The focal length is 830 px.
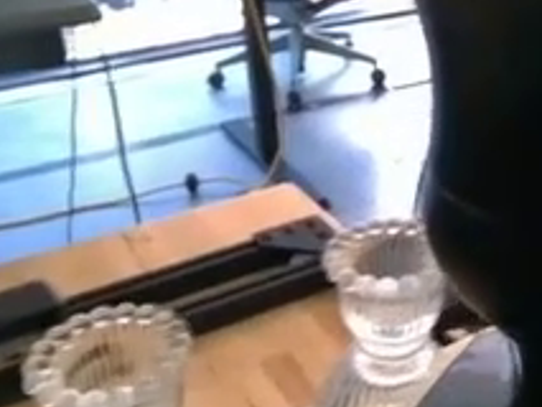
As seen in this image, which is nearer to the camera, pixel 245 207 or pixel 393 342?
pixel 393 342

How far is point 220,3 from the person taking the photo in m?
3.710

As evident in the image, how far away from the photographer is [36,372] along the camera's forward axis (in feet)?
0.696

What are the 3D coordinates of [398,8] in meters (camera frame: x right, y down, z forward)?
(0.570, -0.860, 3.637)

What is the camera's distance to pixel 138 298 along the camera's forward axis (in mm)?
654

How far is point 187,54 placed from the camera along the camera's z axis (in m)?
3.721

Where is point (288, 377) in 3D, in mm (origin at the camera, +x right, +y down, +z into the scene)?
(14, 117, 560)

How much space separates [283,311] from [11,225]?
206.0 centimetres

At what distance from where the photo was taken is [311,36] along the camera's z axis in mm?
3225

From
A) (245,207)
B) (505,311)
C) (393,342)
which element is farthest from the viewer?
(245,207)

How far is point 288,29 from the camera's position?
3.084 m

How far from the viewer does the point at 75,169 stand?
9.468 ft

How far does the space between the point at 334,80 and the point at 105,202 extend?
117.6 cm

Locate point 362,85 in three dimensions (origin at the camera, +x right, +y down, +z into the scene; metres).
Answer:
(0.379, -0.475, 3.338)

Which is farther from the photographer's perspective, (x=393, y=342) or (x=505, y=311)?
(x=393, y=342)

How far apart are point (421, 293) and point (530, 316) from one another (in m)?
0.170

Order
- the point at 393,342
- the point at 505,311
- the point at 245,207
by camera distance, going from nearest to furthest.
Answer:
the point at 505,311, the point at 393,342, the point at 245,207

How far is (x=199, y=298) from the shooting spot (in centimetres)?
64.1

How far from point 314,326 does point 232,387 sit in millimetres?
79

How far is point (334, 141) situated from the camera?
289.9 centimetres

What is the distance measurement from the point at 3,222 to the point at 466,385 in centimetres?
264.0

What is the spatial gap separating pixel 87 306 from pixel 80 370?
43.7cm
